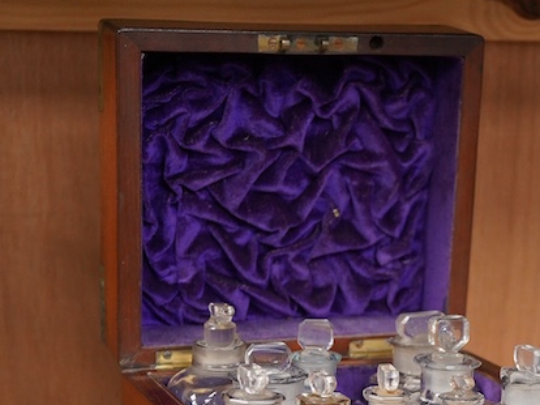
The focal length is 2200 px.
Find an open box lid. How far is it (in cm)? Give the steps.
Location: (283, 178)
Opposite edges: (103, 214), (474, 141)
Span in the image = sqrt((474 - 103)^2 + (214 - 141)^2) = 378 px
Physical span ≈ 21.2 cm
Distance = focal length * physical span / span in the image = 2200 * 21.2 / 378 = 123.4 cm
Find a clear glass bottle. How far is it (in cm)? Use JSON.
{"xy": [210, 365], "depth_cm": 115.4}
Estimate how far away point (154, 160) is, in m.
1.213
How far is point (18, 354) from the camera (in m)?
1.371
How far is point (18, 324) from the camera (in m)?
1.365
